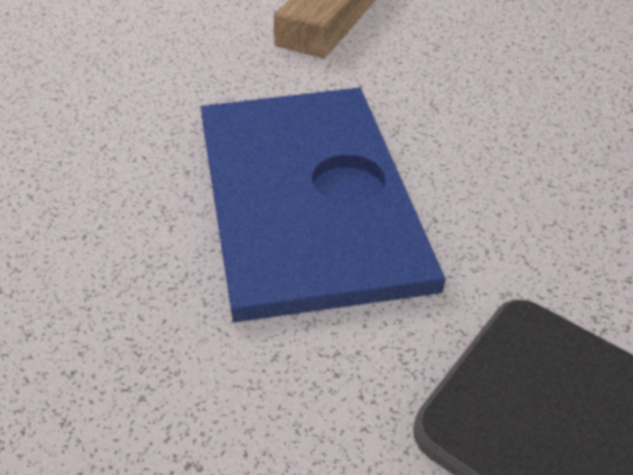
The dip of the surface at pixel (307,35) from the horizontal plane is 90 deg.
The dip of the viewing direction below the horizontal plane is 46 deg.
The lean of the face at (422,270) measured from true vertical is 90 deg.
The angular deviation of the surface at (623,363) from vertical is 90 deg.
